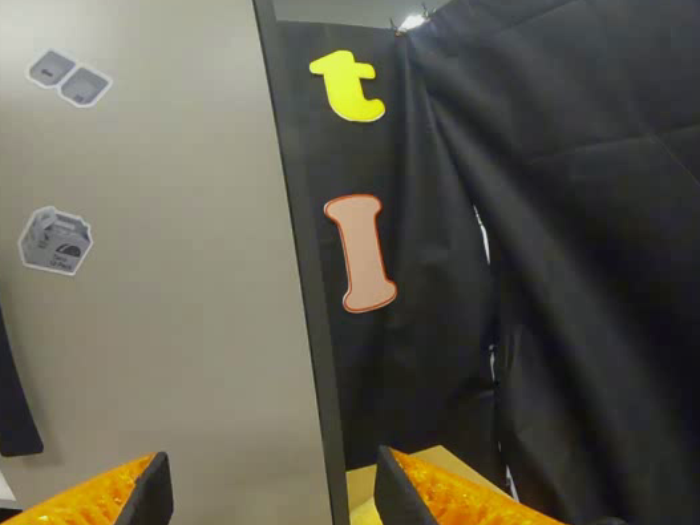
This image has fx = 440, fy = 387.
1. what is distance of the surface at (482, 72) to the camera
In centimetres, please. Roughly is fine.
approximately 96 centimetres
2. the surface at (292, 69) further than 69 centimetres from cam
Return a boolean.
true
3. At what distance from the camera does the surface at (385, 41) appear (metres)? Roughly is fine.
approximately 1.20 metres
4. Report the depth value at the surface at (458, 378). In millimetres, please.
approximately 1091 millimetres
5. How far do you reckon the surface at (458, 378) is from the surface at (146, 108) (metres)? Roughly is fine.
approximately 1.06 metres
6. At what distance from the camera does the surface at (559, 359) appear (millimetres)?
approximately 900 millimetres
